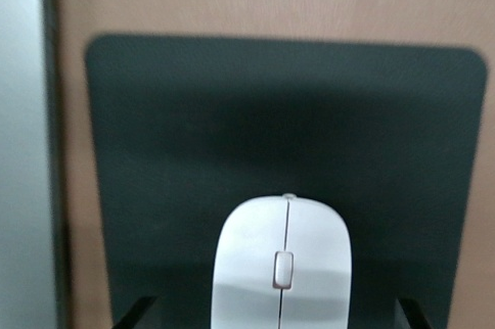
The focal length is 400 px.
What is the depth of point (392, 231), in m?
0.178
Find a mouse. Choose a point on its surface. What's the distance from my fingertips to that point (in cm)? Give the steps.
Where the fingertips would meet: pixel (279, 307), depth ≈ 16.4 cm
Mouse: pixel (281, 278), depth ≈ 16.5 cm
Forward = object depth − fingertip depth = 16.5 − 16.4 = 0.1 cm
Right of the fingertips ≈ 0.1 cm
Down from the fingertips ≈ -1.2 cm
Distance = √(forward² + right² + down²) = √(0.1² + 0.1² + (-1.2)²) = 1.2 cm
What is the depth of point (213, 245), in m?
0.179
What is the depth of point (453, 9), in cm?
15.4
